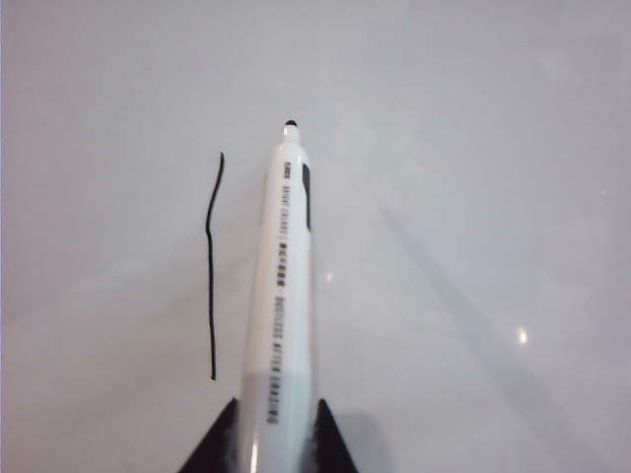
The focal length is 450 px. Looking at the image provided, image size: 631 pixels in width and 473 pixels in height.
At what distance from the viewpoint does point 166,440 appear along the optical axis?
10.88 inches

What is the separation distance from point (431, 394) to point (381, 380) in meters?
0.02

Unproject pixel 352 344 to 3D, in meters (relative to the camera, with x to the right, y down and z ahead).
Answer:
(0.014, 0.050, 0.206)

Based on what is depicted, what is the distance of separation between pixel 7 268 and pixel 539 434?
0.985 feet

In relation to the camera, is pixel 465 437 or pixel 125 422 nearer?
pixel 465 437

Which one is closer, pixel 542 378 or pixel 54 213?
pixel 542 378

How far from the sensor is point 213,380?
9.74 inches

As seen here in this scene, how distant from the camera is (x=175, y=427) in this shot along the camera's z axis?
270 millimetres

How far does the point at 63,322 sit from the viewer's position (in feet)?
0.90

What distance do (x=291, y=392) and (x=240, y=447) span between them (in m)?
0.01

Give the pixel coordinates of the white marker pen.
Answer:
[281, 286]

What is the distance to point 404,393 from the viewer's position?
0.671 feet

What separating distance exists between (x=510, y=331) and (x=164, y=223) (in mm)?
166

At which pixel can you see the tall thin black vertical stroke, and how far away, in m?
(210, 266), 0.222 m

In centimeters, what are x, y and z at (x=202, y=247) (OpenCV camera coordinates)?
(-5.8, 0.6, 22.1)

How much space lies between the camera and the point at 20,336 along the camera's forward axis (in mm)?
284

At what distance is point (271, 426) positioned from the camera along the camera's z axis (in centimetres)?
8.4

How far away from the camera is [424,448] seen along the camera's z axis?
210 mm
